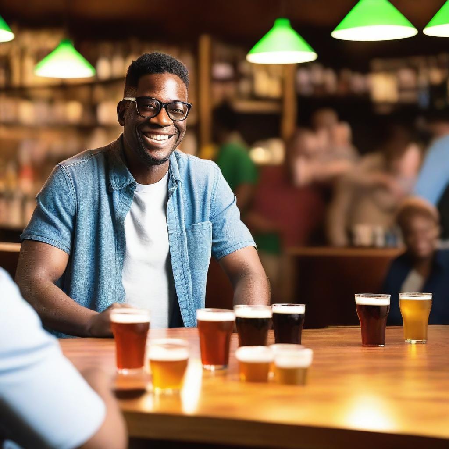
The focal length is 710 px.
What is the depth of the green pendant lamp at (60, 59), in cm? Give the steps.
Opposite edges: (34, 70), (95, 70)
Actual size ≈ 37.8 cm
Apparent size = 95 − 34 = 61 px
Depth = focal length × actual size ÷ apparent size = 710 × 37.8 ÷ 61 = 440.0 cm
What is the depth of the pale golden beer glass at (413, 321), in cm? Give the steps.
Opposite edges: (415, 292), (415, 343)
Actual size ≈ 13.3 cm
Apparent size = 343 − 292 = 51 px
Depth = focal length × actual size ÷ apparent size = 710 × 13.3 ÷ 51 = 185.2 cm
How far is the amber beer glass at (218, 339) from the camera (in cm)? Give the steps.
Opposite edges: (215, 308), (215, 370)
Actual size ≈ 13.0 cm
Apparent size = 370 − 308 = 62 px
Depth = focal length × actual size ÷ apparent size = 710 × 13.0 ÷ 62 = 148.9 cm
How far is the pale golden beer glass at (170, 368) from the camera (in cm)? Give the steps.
Opposite edges: (168, 338), (168, 392)
Actual size ≈ 9.9 cm
Apparent size = 392 − 338 = 54 px
Depth = focal length × actual size ÷ apparent size = 710 × 9.9 ÷ 54 = 130.2 cm
